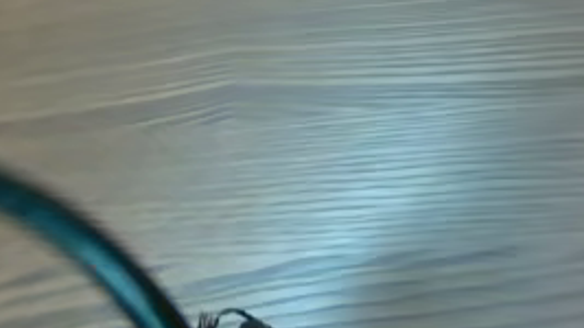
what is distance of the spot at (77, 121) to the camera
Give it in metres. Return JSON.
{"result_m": 0.432}

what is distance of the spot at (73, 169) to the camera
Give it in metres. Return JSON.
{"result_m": 0.429}

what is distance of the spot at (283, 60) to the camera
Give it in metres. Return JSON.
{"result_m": 0.421}

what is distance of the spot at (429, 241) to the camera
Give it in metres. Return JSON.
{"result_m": 0.398}

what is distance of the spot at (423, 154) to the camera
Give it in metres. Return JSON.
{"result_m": 0.404}

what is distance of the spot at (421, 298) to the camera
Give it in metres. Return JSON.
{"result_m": 0.395}

